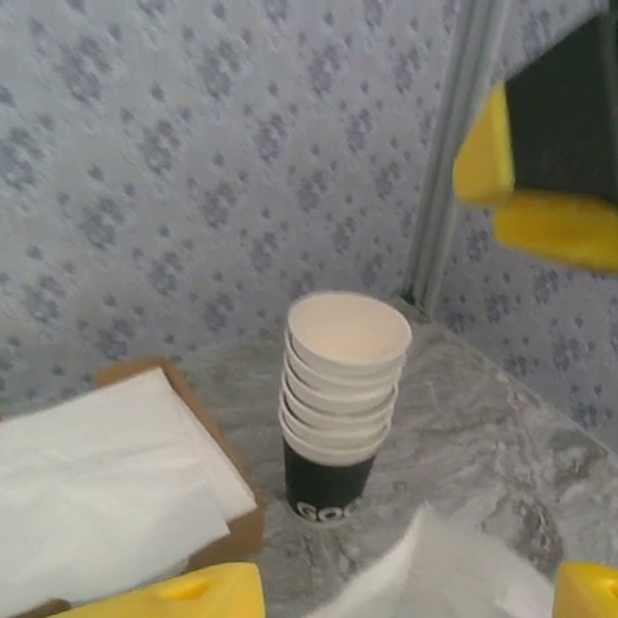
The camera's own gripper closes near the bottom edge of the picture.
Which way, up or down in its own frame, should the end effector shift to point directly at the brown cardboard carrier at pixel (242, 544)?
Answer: Down.
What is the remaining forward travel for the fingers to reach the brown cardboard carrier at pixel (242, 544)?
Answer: 29.8 cm.
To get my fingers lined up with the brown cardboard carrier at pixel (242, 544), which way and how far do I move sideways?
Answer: Left by 12.8 cm.
